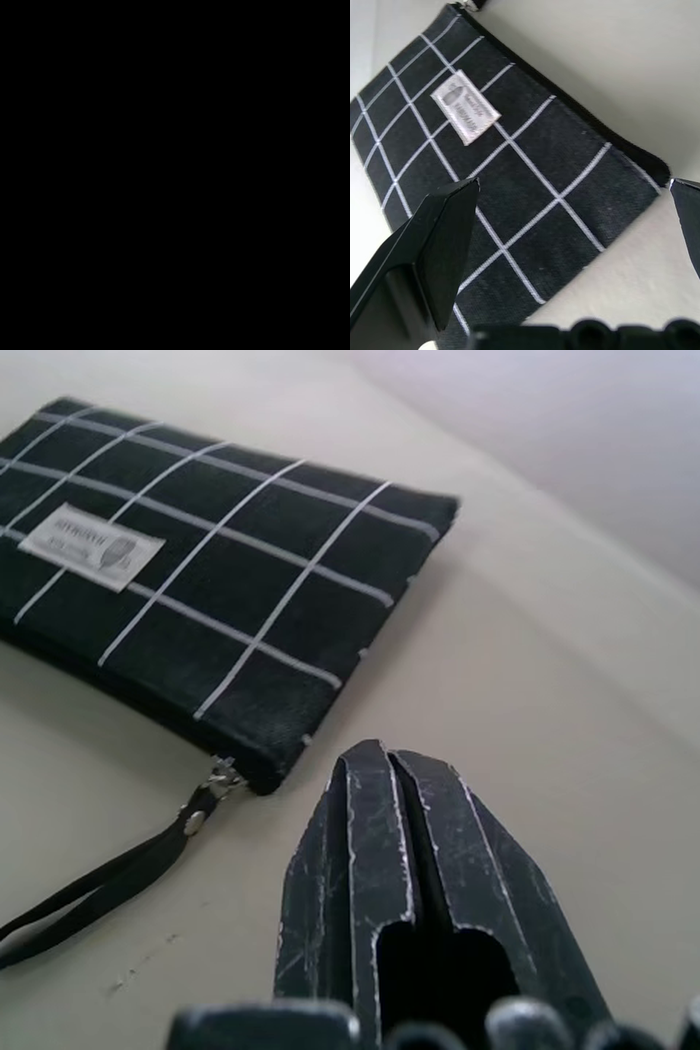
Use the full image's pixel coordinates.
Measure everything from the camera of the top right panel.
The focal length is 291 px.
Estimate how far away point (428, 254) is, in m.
0.06
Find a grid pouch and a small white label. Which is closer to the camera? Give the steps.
Grid pouch: pixel (500, 182), depth ≈ 15.2 cm
Small white label: pixel (466, 116), depth ≈ 17.4 cm
Depths: 15.2 < 17.4
Answer: grid pouch
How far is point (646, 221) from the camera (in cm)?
13.1
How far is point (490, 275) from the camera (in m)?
0.14
